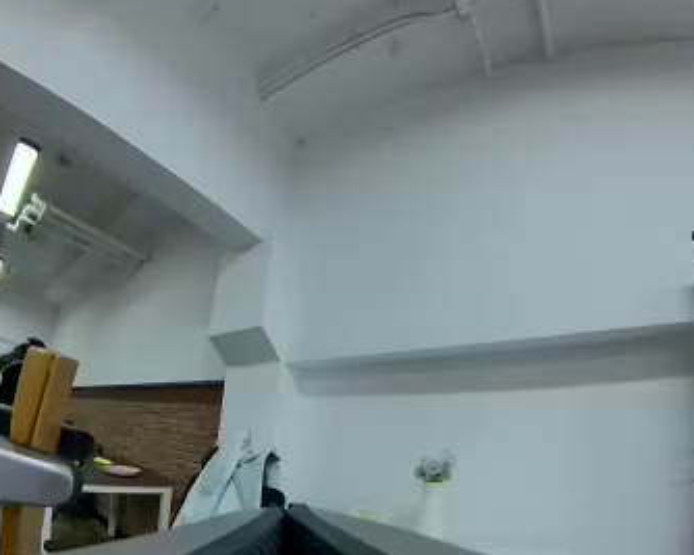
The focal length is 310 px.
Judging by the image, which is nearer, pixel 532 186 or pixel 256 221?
pixel 532 186

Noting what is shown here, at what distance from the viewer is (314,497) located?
3.992 ft

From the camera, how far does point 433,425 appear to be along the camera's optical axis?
1191 millimetres

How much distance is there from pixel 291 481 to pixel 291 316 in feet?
2.724

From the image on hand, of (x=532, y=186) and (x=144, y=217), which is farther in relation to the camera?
(x=144, y=217)

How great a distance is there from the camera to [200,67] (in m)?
1.621

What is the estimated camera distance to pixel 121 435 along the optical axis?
207.1 cm

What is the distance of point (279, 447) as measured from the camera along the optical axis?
1.271m

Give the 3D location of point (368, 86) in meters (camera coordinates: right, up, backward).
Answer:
(0.168, 1.260, -2.023)

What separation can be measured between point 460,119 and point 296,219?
42.90 inches

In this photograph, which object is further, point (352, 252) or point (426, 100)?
point (426, 100)

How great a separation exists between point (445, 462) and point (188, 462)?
1672 mm

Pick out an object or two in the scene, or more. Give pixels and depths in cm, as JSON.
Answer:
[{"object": "cardboard box", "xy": [36, 393], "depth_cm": 11.3}]

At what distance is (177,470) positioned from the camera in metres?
1.639

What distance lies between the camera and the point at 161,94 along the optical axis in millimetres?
1333

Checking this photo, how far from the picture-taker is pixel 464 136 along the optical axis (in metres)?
1.644

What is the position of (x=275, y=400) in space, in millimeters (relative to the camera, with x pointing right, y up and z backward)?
(-331, -570, -1361)

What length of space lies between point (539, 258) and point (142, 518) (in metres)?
2.987
